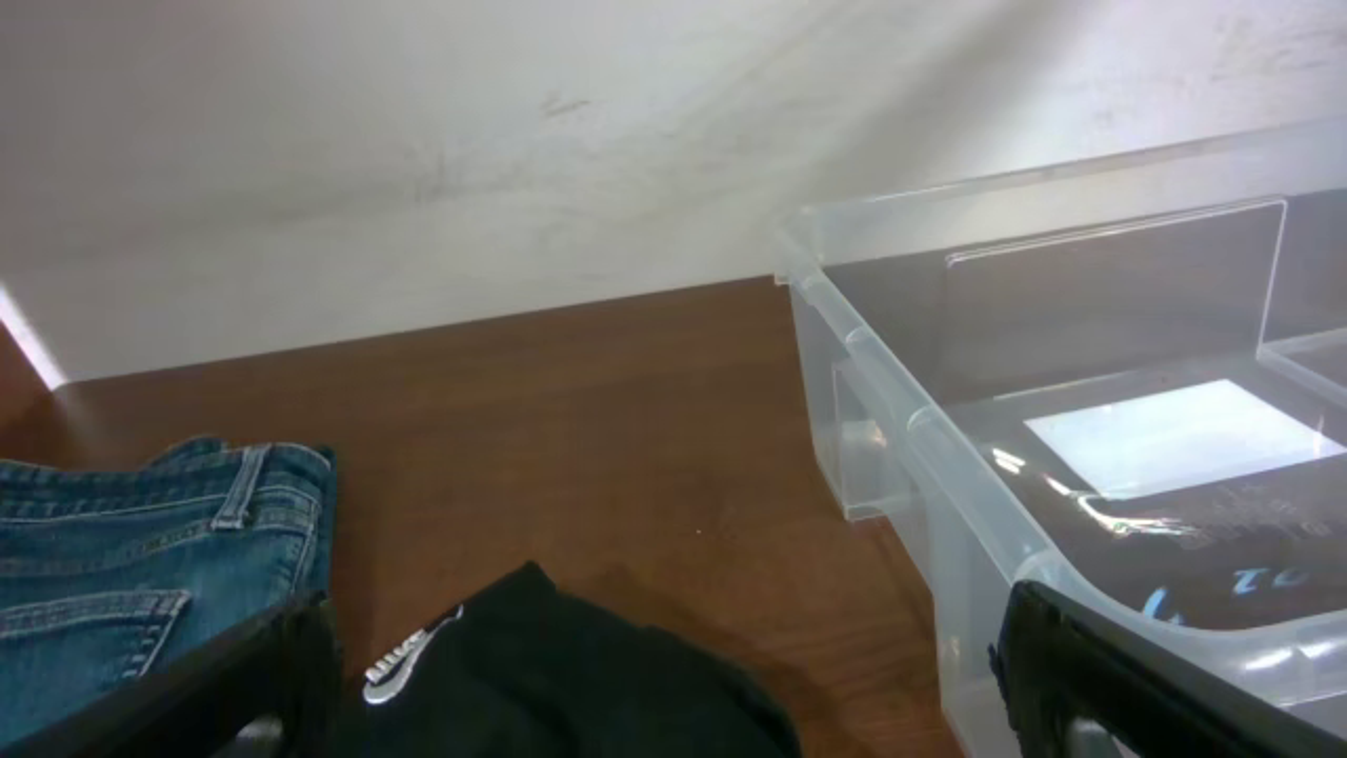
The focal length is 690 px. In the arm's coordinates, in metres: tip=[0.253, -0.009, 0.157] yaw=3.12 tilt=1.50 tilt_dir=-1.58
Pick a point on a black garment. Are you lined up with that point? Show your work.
Black garment: at (539, 683)
Spot straight below the gripper: below the picture
Error right in the picture ≈ -0.064 m
Error up in the picture ≈ 0.087 m
Picture right, in the arm's axes = (cos(yaw), sin(yaw)) = (cos(3.12), sin(3.12)) = (-1.000, 0.022)
Picture up, in the arm's axes = (-sin(yaw), cos(yaw)) = (-0.022, -1.000)
Move = error right × picture right + error up × picture up = -0.064 × (-1.000, 0.022) + 0.087 × (-0.022, -1.000) = (0.062, -0.088) m
New position = tip + move = (0.253, -0.009) + (0.062, -0.088) = (0.315, -0.097) m
Length of the move = √(0.062² + (-0.088)²) = 0.108 m
Lined up (within 0.02 m)? 0.108 ≥ 0.02, so no
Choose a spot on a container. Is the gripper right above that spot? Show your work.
Container: at (1074, 318)
Spot straight below the gripper: below the picture
Error right in the picture ≈ 0.210 m
Error up in the picture ≈ 0.285 m
Picture right, in the arm's axes = (cos(yaw), sin(yaw)) = (cos(3.12), sin(3.12)) = (-1.000, 0.022)
Picture up, in the arm's axes = (-sin(yaw), cos(yaw)) = (-0.022, -1.000)
Move = error right × picture right + error up × picture up = 0.210 × (-1.000, 0.022) + 0.285 × (-0.022, -1.000) = (-0.216, -0.280) m
New position = tip + move = (0.253, -0.009) + (-0.216, -0.280) = (0.037, -0.289) m
Length of the move = √((-0.216)² + (-0.280)²) = 0.354 m
Lined up (within 0.02 m)? 0.354 ≥ 0.02, so no
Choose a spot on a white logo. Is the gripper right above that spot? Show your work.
White logo: at (390, 672)
Spot straight below the gripper: below the picture
Error right in the picture ≈ -0.114 m
Error up in the picture ≈ 0.086 m
Picture right, in the arm's axes = (cos(yaw), sin(yaw)) = (cos(3.12), sin(3.12)) = (-1.000, 0.022)
Picture up, in the arm's axes = (-sin(yaw), cos(yaw)) = (-0.022, -1.000)
Move = error right × picture right + error up × picture up = -0.114 × (-1.000, 0.022) + 0.086 × (-0.022, -1.000) = (0.112, -0.089) m
New position = tip + move = (0.253, -0.009) + (0.112, -0.089) = (0.365, -0.098) m
Length of the move = √(0.112² + (-0.089)²) = 0.143 m
Lined up (within 0.02 m)? 0.143 ≥ 0.02, so no
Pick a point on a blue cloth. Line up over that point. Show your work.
Blue cloth: at (156, 550)
Spot straight below the gripper: below the picture
Error right in the picture ≈ -0.274 m
Error up in the picture ≈ 0.178 m
Picture right, in the arm's axes = (cos(yaw), sin(yaw)) = (cos(3.12), sin(3.12)) = (-1.000, 0.022)
Picture up, in the arm's axes = (-sin(yaw), cos(yaw)) = (-0.022, -1.000)
Move = error right × picture right + error up × picture up = -0.274 × (-1.000, 0.022) + 0.178 × (-0.022, -1.000) = (0.270, -0.184) m
New position = tip + move = (0.253, -0.009) + (0.270, -0.184) = (0.523, -0.193) m
Length of the move = √(0.270² + (-0.184)²) = 0.327 m
Lined up before moving (within 0.02 m)? 0.327 ≥ 0.02, so no
